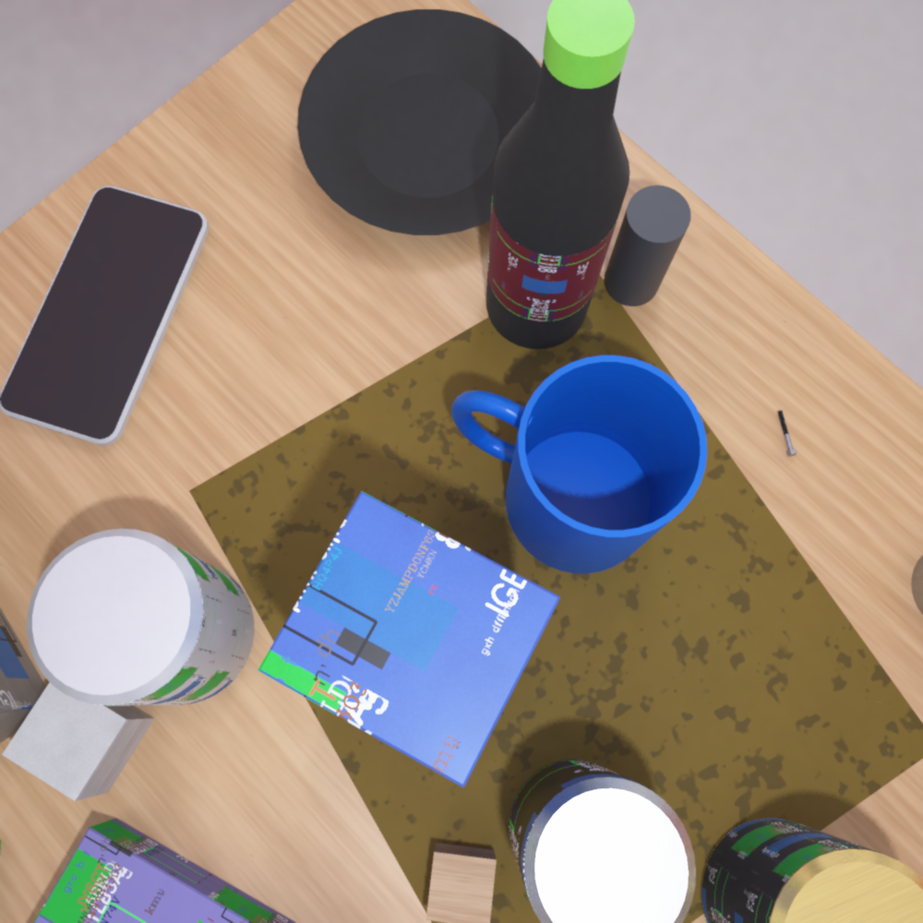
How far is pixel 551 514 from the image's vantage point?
1.295ft

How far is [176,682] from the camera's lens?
1.295 feet

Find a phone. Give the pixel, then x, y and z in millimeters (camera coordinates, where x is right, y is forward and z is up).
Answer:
(104,316), at (-205, 530, 83)

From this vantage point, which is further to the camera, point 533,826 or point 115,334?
point 115,334

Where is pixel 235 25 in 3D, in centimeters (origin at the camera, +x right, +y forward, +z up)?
(-36.2, 147.8, 69.9)

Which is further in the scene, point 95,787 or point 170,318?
point 170,318

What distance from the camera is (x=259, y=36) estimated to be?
1.926ft

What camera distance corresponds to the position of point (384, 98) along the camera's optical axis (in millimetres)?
571

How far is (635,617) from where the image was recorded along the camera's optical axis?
49.5 centimetres

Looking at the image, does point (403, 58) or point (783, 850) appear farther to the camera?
point (403, 58)

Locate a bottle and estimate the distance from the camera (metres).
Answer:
[560, 179], 0.377 metres

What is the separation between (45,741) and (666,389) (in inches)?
13.16

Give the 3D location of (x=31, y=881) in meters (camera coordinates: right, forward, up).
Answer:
(-0.215, 0.461, -0.210)

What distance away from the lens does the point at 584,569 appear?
48.7cm

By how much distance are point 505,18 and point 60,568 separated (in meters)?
1.35

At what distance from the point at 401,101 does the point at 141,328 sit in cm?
21.1

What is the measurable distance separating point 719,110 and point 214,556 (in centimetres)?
123.5

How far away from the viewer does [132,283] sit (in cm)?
53.5

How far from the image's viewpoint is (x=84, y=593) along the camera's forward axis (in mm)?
388
